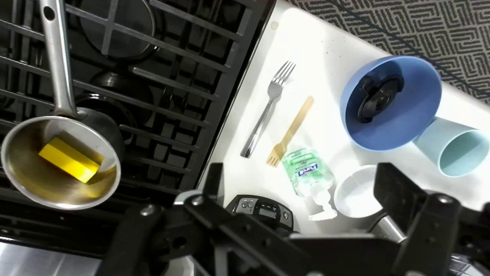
Do you know how wide the blue bowl is?
=> 0.182 metres.
How far does the camera sit from the blue bowl?
=> 0.532 metres.
